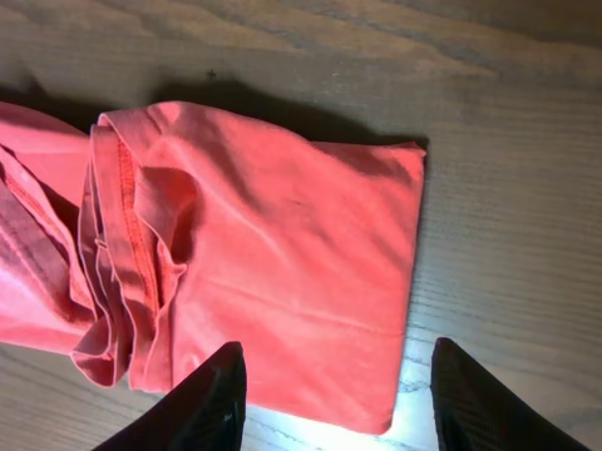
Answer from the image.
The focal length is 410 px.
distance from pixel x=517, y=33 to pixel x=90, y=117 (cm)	26.1
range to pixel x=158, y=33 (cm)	25.1
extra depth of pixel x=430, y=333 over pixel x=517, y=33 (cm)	4.6
